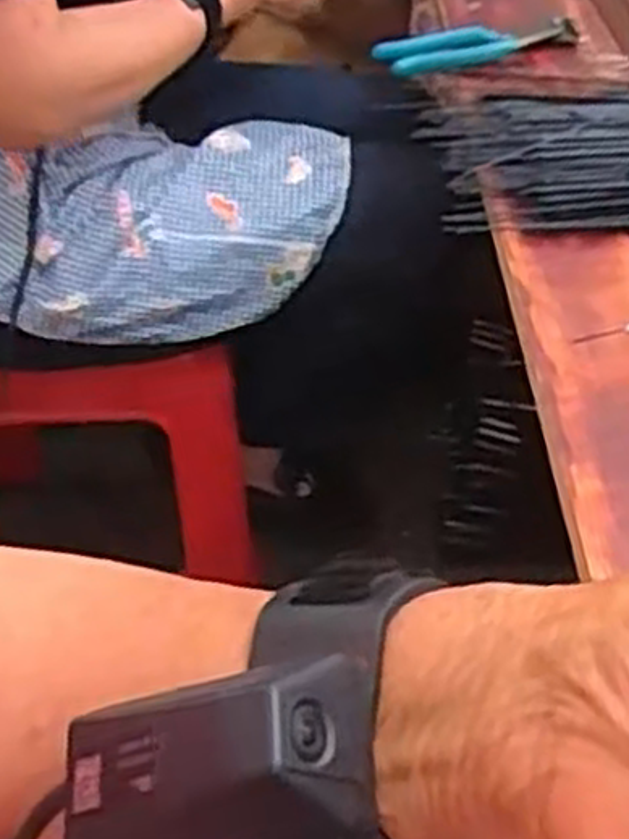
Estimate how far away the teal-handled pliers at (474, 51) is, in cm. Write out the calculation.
Edge pixels: (378, 61), (574, 26)
Real span across the line of sight ≈ 15.0 cm
Span in pixels = √((574 − 378)² + (61 − 26)²) = 199 px
Focal length ≈ 1160 px
Depth = focal length × real span / span in pixels = 1160 × 15.0 / 199 = 87.4 cm
